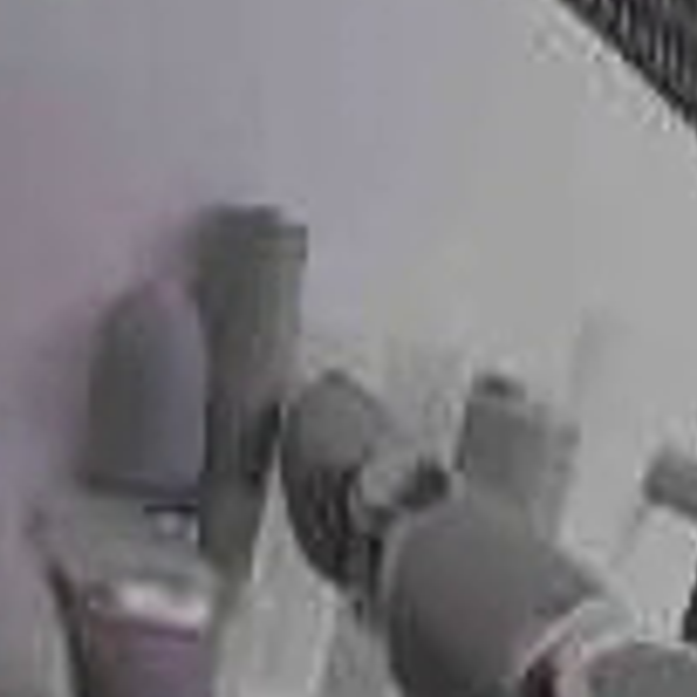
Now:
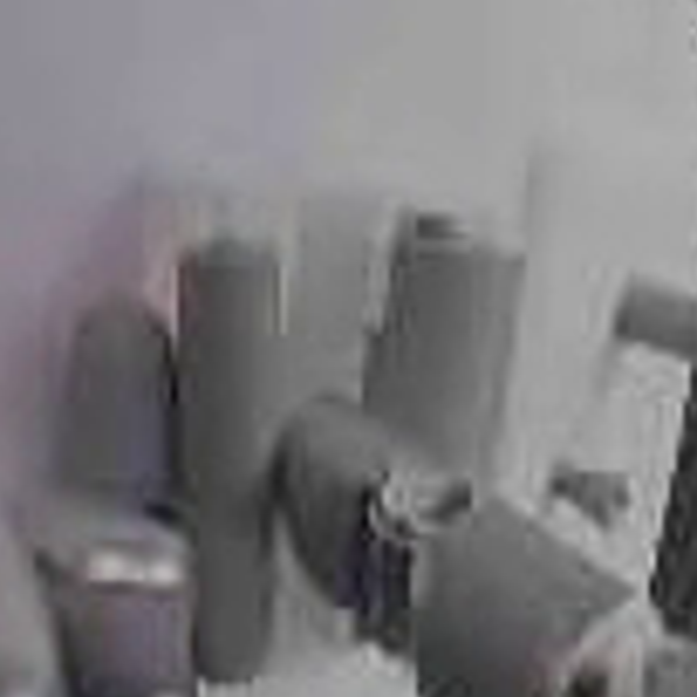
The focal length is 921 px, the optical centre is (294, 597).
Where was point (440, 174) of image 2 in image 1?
[503, 333]
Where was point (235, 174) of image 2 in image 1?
[301, 302]
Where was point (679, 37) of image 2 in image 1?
out of view
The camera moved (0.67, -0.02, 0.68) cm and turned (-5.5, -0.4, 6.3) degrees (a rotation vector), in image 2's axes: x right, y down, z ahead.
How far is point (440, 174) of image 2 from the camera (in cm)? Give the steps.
Same point in image 1: (503, 333)
Lens distortion: too large to triangulate
Depth ≈ 18.6 cm
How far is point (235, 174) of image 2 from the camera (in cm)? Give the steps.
Same point in image 1: (301, 302)
Lens distortion: too large to triangulate
Depth ≈ 14.6 cm
